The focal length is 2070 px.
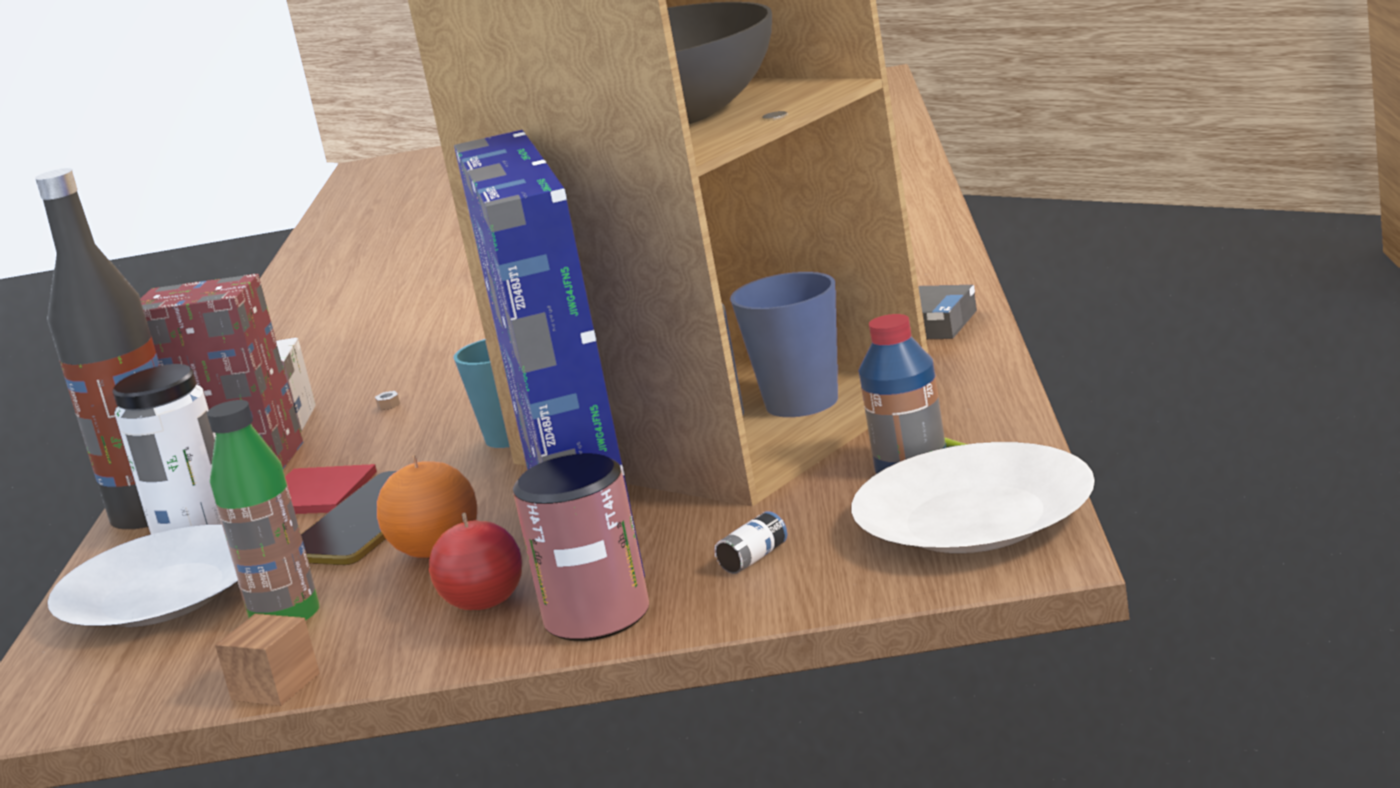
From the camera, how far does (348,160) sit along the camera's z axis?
22.951ft

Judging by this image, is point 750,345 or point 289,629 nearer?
point 289,629

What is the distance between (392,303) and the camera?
222.0cm

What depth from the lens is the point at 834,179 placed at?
5.552ft

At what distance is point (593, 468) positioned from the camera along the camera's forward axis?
4.553 ft

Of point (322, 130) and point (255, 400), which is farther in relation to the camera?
point (322, 130)

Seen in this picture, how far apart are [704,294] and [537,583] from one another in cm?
25.2

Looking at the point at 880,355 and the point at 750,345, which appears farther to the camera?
the point at 750,345

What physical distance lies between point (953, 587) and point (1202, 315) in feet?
9.916

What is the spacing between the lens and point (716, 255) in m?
1.813

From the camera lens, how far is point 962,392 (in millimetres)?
1693

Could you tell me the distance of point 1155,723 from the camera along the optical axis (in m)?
2.844

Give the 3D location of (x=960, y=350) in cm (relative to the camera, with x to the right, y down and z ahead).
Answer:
(22.5, -3.8, 178.3)

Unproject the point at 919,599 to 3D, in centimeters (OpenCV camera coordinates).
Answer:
(14.5, 13.6, 136.7)

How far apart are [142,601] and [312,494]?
187 mm

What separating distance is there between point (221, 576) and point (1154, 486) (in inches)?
88.81

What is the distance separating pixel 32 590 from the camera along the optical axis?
13.138 ft

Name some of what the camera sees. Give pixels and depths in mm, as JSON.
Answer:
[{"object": "tile", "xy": [325, 486], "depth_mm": 1731}, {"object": "battery", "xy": [750, 542], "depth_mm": 1449}]
